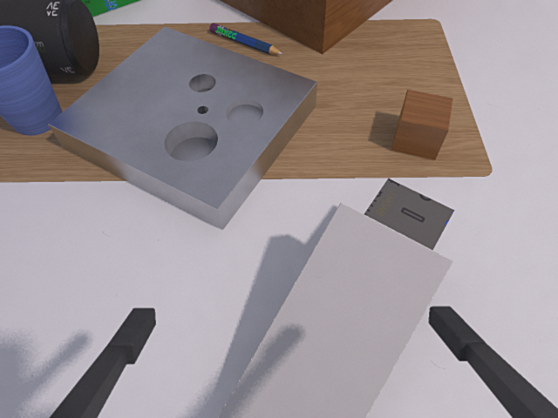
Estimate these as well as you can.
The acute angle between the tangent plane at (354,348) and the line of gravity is 64 degrees.
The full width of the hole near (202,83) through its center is 25 millimeters.
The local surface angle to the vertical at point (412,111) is 90 degrees.
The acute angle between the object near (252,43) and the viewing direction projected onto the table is 56 degrees.
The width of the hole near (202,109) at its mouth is 10 millimeters.
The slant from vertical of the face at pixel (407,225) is 90 degrees.
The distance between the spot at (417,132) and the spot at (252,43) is 212 millimeters.
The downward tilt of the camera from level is 57 degrees.
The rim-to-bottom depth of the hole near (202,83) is 17 millimeters.
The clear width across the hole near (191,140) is 44 millimeters.
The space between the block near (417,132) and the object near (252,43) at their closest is 146 millimeters.
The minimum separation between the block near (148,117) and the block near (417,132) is 79 millimeters.
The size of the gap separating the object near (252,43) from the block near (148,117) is 44 millimeters.
